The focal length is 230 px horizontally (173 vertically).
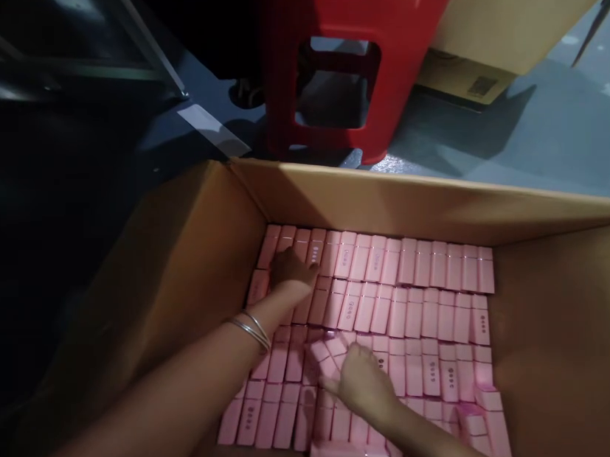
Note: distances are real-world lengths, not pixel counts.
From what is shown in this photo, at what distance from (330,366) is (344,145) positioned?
0.799 meters

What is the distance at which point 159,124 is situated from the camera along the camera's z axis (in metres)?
0.802

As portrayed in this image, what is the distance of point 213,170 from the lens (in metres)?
0.240

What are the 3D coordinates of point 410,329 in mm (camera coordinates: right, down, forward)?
(202, 255, 417)

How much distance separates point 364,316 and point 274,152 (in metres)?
0.658

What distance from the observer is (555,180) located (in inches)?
28.52

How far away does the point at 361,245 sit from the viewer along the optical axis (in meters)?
0.450

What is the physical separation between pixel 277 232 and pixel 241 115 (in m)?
0.655

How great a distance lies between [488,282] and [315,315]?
1.133ft

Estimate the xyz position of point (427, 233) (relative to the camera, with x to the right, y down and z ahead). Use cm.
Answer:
(22.8, 1.4, 41.3)

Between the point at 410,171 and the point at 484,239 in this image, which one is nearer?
the point at 484,239

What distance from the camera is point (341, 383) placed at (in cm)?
31.2

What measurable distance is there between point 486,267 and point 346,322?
311 millimetres

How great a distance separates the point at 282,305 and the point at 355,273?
19.8 cm

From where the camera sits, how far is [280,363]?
40.0 cm

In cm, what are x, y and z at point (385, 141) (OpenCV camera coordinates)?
(23.8, -33.8, 67.9)

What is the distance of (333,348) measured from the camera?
38.0cm

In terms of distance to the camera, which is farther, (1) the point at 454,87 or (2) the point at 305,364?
(1) the point at 454,87

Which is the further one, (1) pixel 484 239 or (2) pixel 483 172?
(2) pixel 483 172

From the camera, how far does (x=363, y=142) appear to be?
25.65 inches

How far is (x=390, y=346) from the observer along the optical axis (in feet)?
1.333
